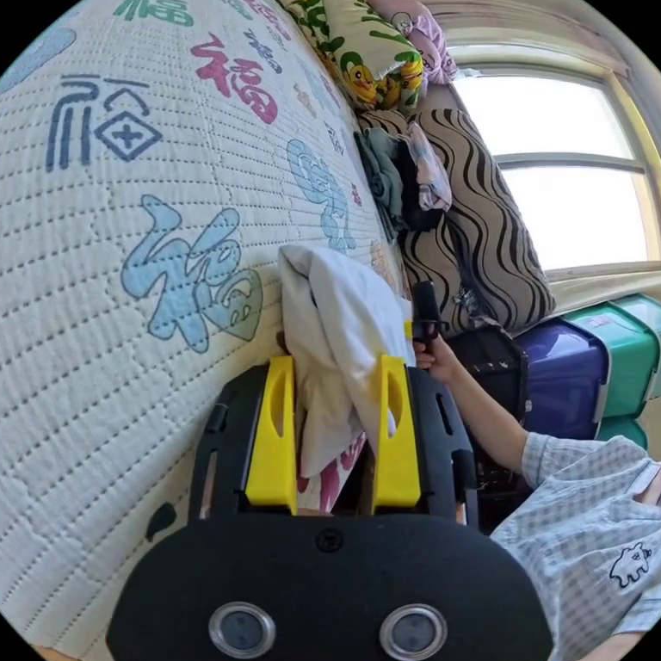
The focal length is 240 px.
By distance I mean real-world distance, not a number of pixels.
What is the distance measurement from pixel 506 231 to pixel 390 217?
542mm

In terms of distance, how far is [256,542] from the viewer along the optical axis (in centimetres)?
4.0

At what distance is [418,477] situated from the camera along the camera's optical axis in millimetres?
61

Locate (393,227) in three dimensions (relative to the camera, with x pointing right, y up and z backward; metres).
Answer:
(0.198, 0.329, -0.717)

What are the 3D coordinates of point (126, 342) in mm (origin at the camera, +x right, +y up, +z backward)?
(-78, -3, -73)

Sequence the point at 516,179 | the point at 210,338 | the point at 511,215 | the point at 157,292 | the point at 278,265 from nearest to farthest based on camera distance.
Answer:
the point at 157,292 < the point at 210,338 < the point at 278,265 < the point at 511,215 < the point at 516,179

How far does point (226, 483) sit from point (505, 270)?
1091 millimetres

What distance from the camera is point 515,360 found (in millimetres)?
613

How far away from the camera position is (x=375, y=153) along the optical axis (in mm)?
607

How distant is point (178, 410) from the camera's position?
89 mm

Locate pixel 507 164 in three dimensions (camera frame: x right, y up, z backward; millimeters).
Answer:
(1018, 998, -990)

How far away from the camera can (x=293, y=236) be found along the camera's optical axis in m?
0.193

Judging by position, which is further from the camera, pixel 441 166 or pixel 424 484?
pixel 441 166

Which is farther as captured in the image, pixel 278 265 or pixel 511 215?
pixel 511 215

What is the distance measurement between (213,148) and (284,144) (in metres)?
0.108

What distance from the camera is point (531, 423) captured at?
2.050 ft

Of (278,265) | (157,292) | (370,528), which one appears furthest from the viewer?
(278,265)

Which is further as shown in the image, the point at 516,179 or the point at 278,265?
the point at 516,179

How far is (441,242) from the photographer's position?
867mm

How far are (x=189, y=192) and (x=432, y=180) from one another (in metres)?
0.725

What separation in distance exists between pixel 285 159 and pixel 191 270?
0.530ft

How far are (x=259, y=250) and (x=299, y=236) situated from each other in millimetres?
58

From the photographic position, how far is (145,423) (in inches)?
2.92
